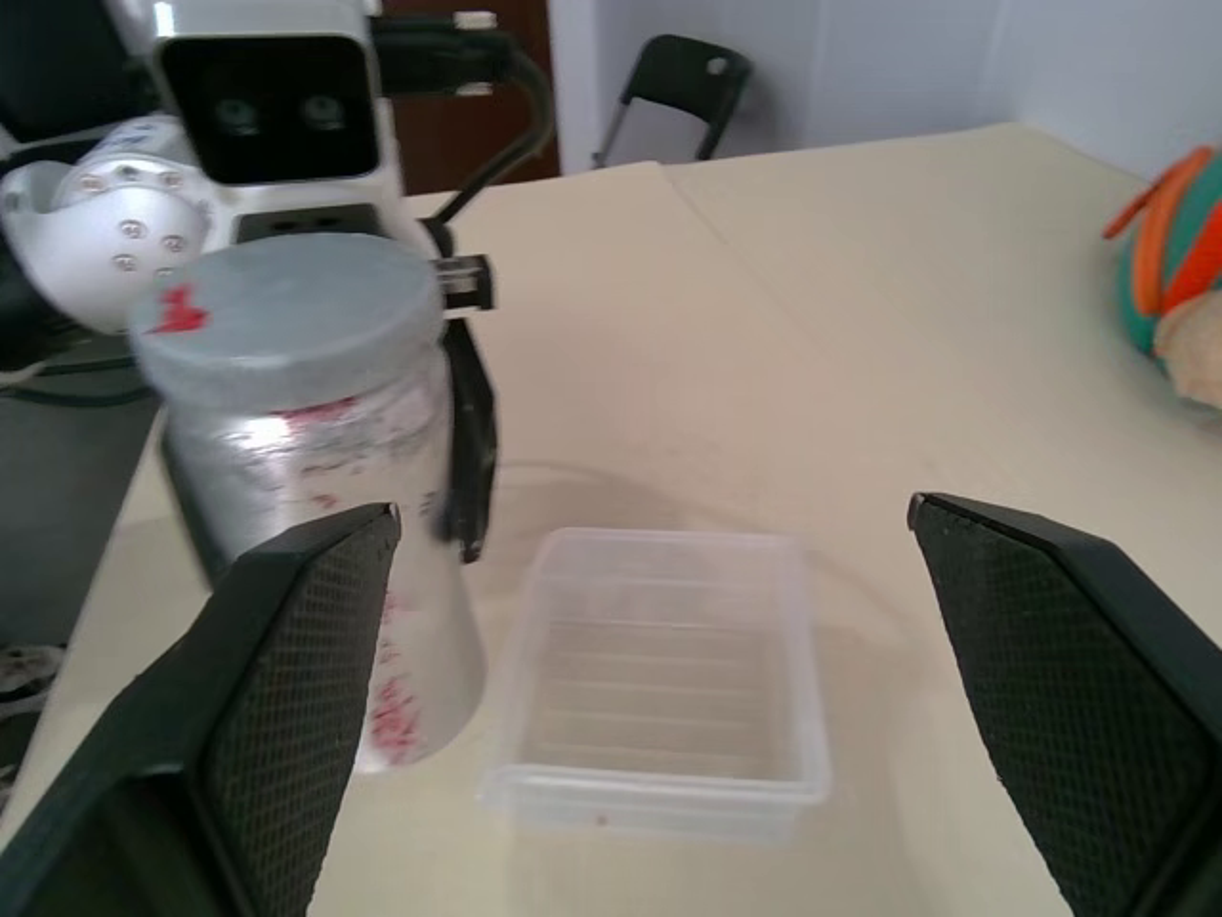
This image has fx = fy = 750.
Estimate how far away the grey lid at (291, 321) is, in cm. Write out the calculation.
Actual span ≈ 5.0 cm
Opposite edges: (138, 358), (437, 287)
Apparent span = √((437 - 138)² + (358 - 287)²) = 307 px
Depth = focal length × actual span / apparent span = 750 × 5.0 / 307 = 12.2 cm
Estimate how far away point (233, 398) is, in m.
0.12
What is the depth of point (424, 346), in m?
0.13
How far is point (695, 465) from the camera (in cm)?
38.9
